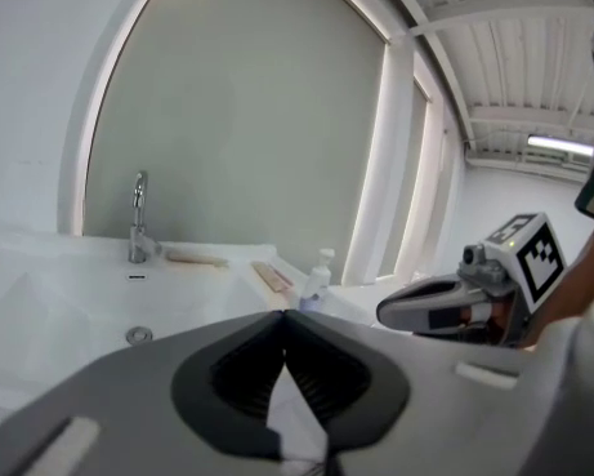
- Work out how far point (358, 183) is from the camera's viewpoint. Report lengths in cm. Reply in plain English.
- The camera is 131.2 cm from point (358, 183).
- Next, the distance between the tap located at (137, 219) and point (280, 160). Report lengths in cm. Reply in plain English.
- Approximately 66.2 cm.
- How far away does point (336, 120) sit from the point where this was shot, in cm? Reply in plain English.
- About 102.6 cm from the camera.
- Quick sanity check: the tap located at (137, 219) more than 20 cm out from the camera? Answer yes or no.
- Yes.
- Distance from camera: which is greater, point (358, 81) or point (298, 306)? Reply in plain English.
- Point (358, 81) is further.
